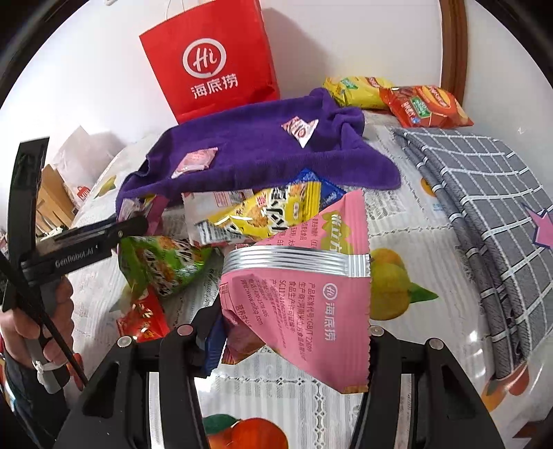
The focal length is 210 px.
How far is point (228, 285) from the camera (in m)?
0.087
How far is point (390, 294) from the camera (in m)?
0.150
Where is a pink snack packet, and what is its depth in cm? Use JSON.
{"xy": [308, 307], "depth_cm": 7.4}
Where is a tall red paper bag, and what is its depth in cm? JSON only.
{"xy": [210, 58], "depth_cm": 27.0}
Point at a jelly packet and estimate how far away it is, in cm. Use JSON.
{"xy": [275, 209], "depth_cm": 15.8}
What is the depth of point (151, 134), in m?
0.487
